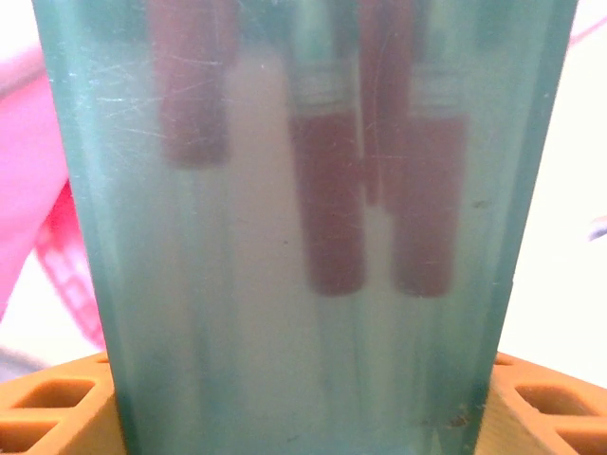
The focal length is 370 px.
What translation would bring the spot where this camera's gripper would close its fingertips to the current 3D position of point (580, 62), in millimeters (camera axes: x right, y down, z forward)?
(144, -122, 99)

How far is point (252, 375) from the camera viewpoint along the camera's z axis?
0.06 m

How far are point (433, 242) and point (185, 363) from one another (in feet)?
0.15

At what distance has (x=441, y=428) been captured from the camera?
70 mm

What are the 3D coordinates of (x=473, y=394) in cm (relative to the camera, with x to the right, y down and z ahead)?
(3.1, 3.1, 6.7)

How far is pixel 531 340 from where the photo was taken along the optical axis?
219mm

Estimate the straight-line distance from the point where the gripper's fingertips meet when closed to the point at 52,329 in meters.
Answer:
0.56

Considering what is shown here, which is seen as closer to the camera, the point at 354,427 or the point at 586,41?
the point at 354,427

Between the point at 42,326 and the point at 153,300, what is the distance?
23.69 inches

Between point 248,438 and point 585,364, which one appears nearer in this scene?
point 248,438

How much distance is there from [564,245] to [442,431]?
0.18 metres

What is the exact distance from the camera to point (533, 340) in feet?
0.72

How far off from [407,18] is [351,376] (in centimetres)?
5.5

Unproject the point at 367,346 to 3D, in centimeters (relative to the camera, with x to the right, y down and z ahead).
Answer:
(1.0, 2.0, 6.1)

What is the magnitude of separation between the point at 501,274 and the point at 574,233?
0.605 ft

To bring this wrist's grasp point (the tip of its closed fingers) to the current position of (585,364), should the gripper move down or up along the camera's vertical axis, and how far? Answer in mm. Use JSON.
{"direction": "down", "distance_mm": 42}

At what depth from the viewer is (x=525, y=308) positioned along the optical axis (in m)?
0.22

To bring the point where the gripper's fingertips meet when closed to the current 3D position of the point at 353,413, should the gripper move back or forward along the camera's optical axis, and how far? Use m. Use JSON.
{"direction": "back", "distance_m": 0.028}

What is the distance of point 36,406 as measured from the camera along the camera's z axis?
0.07 meters

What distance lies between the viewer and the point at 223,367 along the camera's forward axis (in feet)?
0.20

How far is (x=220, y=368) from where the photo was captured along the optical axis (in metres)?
0.06

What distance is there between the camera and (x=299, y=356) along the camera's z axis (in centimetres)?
6.2

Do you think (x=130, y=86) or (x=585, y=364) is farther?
(x=585, y=364)

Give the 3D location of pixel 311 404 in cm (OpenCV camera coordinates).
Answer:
(0.1, 3.2, 6.5)
